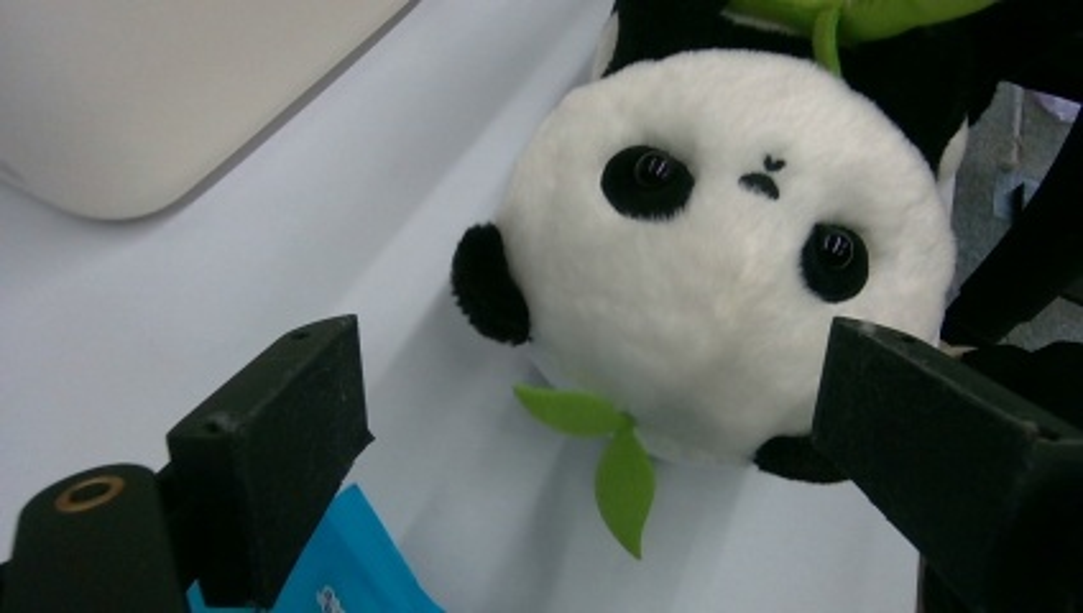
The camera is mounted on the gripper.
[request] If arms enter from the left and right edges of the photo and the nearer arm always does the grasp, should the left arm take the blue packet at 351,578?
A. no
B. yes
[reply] B
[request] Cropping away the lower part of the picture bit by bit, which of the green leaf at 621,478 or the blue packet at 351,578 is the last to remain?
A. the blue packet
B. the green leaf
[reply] B
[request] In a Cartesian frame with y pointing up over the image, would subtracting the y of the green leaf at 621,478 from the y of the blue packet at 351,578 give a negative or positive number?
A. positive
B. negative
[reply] B
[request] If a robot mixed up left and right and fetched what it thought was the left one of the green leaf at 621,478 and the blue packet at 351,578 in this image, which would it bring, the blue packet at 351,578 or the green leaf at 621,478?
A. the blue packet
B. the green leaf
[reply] B
